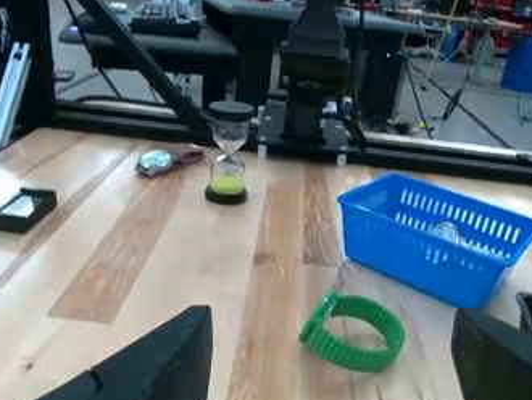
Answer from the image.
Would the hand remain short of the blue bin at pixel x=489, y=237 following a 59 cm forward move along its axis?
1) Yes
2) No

2

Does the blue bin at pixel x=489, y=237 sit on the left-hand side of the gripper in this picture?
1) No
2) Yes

1

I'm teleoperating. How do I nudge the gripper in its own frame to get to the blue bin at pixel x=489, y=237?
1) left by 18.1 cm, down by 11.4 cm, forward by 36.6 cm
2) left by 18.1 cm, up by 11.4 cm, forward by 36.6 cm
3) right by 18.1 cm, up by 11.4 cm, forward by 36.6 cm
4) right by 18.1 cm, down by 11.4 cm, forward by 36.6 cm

4

